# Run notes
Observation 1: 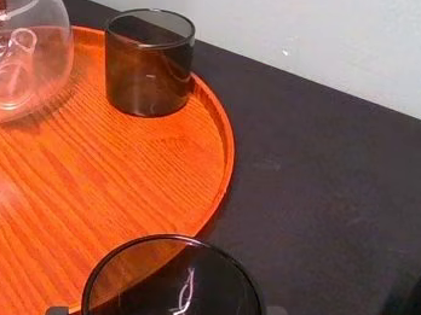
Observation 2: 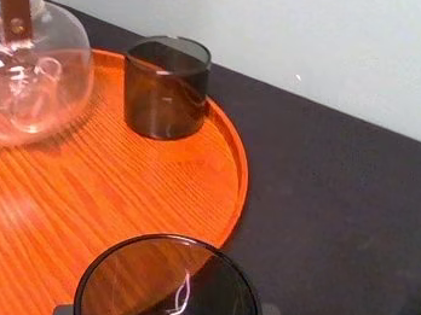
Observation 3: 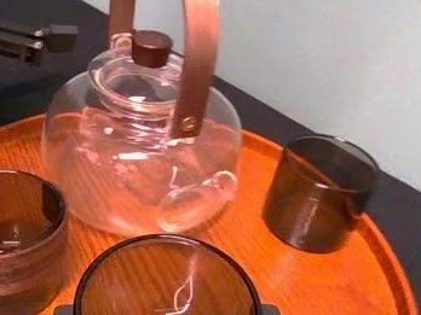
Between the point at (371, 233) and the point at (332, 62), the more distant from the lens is the point at (332, 62).
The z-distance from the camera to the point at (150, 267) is 0.192 m.
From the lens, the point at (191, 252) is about 0.191 m away.
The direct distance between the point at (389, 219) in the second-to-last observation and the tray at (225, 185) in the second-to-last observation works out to 0.111 m.
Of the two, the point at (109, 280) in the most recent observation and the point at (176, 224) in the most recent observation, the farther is the point at (176, 224) in the most recent observation.
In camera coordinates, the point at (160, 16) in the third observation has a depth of 0.626 m.
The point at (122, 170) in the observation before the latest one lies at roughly 0.337 m from the camera.
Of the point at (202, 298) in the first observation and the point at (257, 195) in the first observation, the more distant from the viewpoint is the point at (257, 195) in the first observation.
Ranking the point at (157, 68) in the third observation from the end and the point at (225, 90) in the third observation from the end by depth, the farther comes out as the point at (225, 90) in the third observation from the end.
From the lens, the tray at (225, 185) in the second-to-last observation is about 0.336 m away.
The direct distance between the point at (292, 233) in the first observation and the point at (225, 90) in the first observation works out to 0.167 m.
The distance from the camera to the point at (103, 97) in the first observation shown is 0.378 m.
